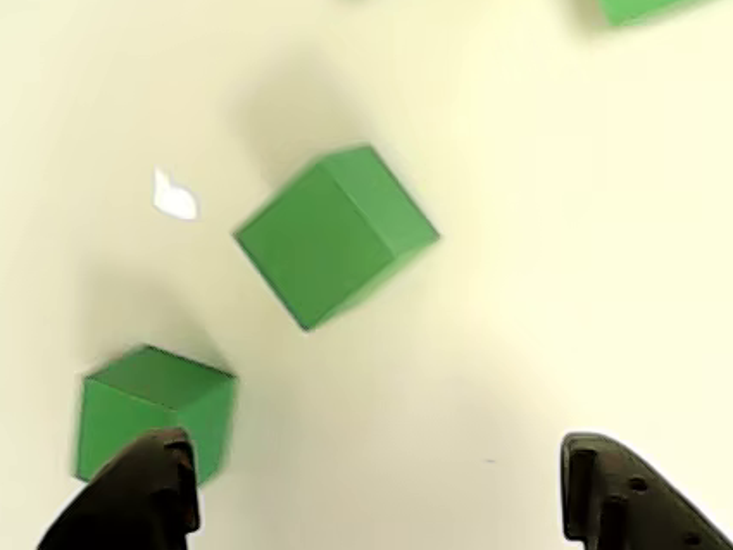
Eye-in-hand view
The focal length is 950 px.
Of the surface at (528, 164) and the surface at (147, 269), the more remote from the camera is the surface at (147, 269).
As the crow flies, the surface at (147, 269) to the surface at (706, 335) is 4 inches.
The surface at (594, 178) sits 6 inches from the camera.
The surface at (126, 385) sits 7 inches from the camera.
